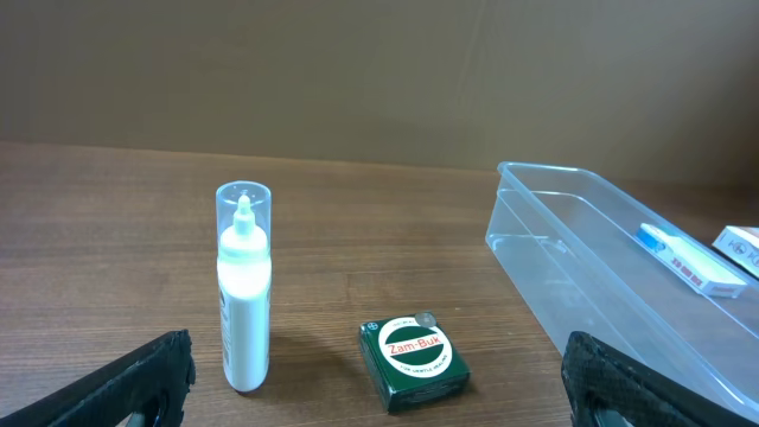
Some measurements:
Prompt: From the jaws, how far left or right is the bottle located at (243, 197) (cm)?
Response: The lateral shift required before the jaws line up with the bottle located at (243, 197) is 7.3 centimetres to the left.

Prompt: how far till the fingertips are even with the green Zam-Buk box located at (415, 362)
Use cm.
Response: Depth-wise, along the approach, the green Zam-Buk box located at (415, 362) lies in front of the fingers by 12.9 centimetres.

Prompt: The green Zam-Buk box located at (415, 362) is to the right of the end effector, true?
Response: Yep.

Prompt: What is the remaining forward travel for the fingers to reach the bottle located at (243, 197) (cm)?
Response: The forward offset of the bottle located at (243, 197) from the gripper's fingertips along the tool axis is 11.8 centimetres.

